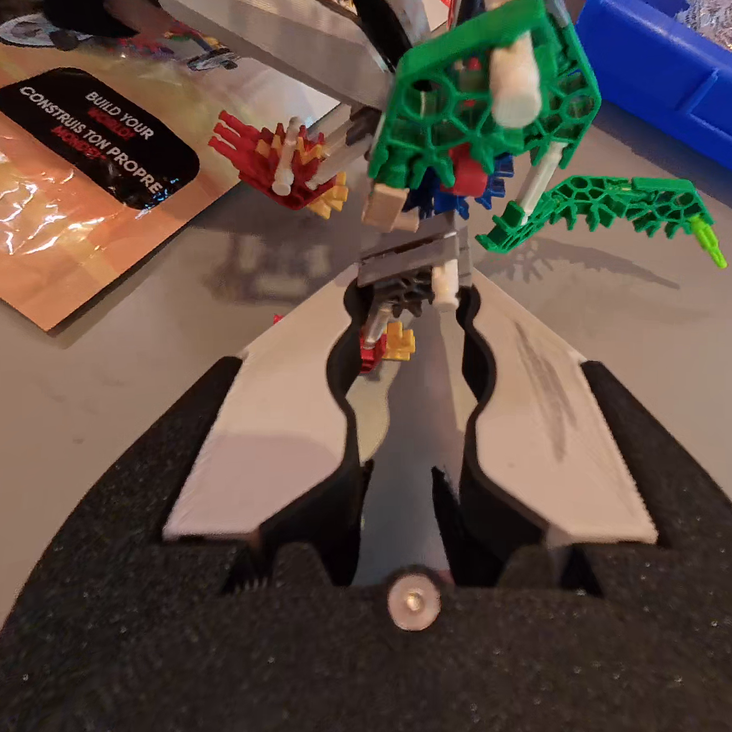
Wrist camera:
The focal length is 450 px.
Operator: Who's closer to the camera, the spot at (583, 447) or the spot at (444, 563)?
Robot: the spot at (583, 447)
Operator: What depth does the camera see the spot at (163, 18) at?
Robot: around 4.4 inches
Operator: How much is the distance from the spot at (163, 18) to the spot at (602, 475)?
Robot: around 5.7 inches
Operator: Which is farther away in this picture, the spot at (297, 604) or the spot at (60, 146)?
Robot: the spot at (60, 146)
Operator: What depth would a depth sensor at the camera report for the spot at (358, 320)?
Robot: around 4.7 inches
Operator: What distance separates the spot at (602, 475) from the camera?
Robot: around 2.7 inches
